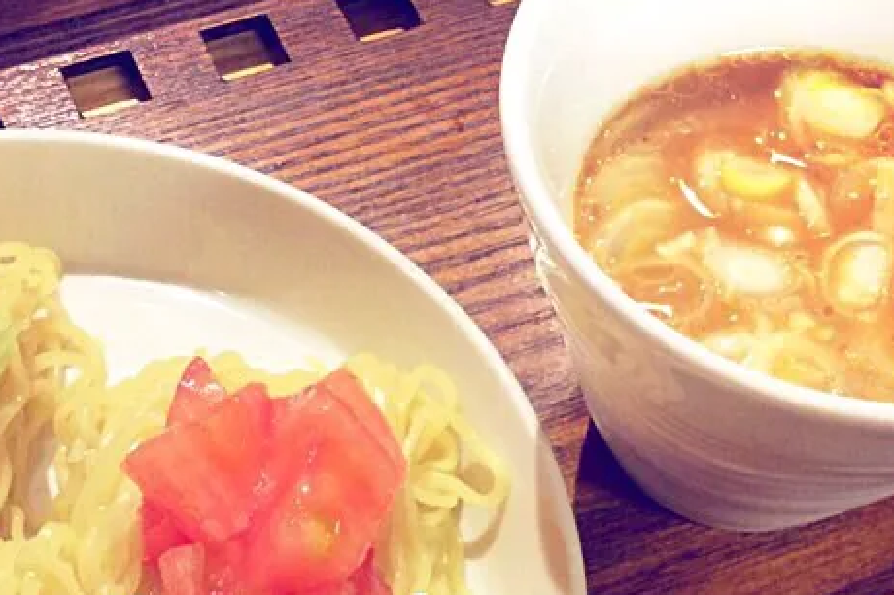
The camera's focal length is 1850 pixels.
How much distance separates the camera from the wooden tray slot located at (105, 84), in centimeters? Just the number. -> 40.0
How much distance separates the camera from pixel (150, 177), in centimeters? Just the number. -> 36.6
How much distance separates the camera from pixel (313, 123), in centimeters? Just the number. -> 39.3
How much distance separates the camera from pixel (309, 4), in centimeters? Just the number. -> 40.8
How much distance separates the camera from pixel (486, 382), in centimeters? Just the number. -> 34.5
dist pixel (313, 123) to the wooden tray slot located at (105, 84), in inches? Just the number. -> 1.8
